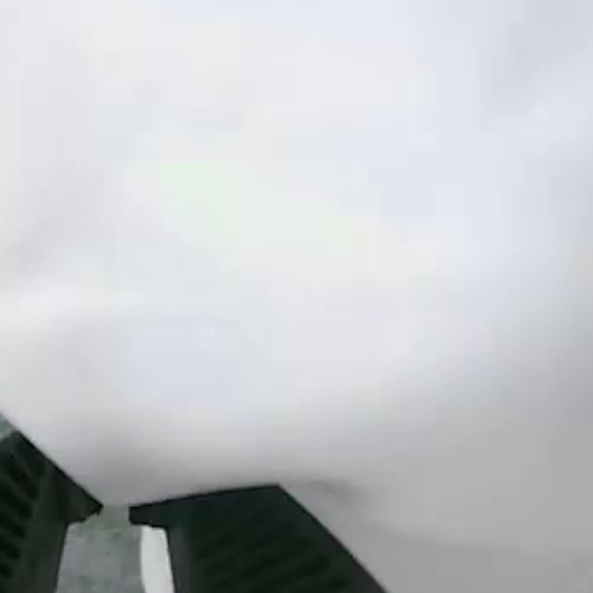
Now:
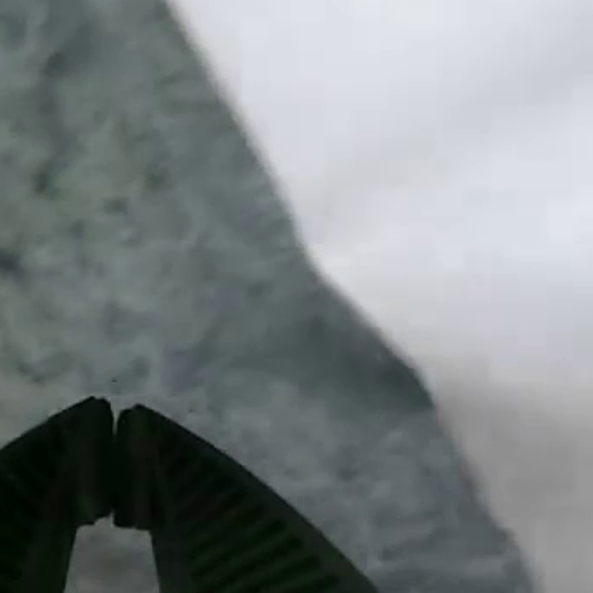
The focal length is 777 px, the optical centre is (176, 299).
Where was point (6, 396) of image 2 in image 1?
out of view
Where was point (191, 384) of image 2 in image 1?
out of view
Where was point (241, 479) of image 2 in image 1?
on the gripper
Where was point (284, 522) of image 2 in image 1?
on the gripper
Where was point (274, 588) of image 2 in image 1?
on the gripper
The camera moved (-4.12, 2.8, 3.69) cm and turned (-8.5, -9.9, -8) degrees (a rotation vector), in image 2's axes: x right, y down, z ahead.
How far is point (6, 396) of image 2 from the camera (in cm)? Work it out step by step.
In image 1: out of view, so can't triangulate
Estimated depth ≈ 18.2 cm
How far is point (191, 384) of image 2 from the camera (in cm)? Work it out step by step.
In image 1: out of view, so can't triangulate
Estimated depth ≈ 15.8 cm
